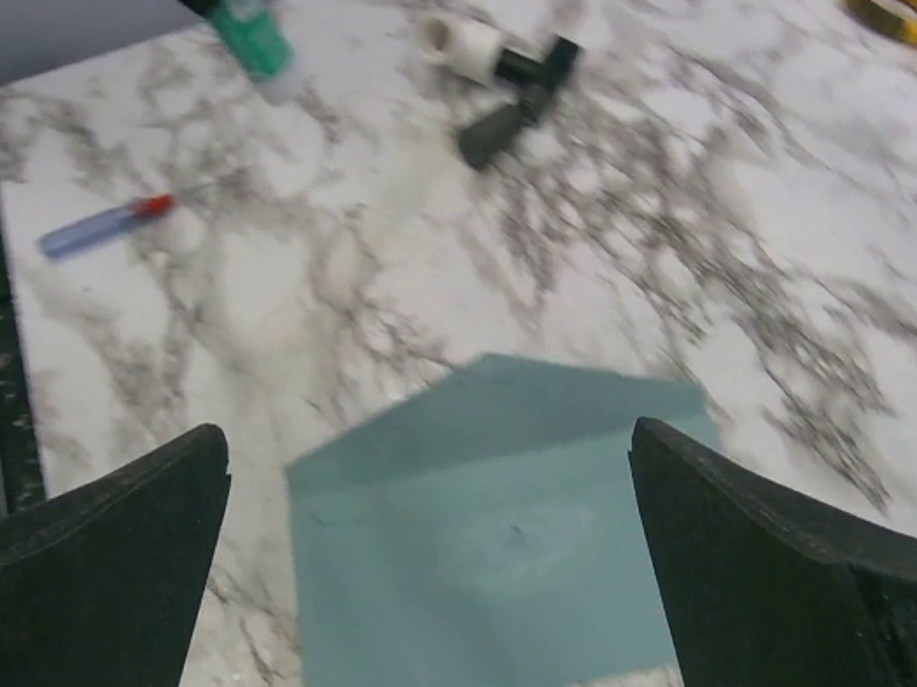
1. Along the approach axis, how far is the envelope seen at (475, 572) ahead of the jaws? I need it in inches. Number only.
2
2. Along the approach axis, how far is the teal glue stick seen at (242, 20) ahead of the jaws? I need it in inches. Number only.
6
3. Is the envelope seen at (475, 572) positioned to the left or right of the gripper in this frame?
right
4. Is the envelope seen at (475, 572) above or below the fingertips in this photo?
below
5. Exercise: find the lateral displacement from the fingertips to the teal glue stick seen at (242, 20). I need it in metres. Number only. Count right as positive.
-0.06
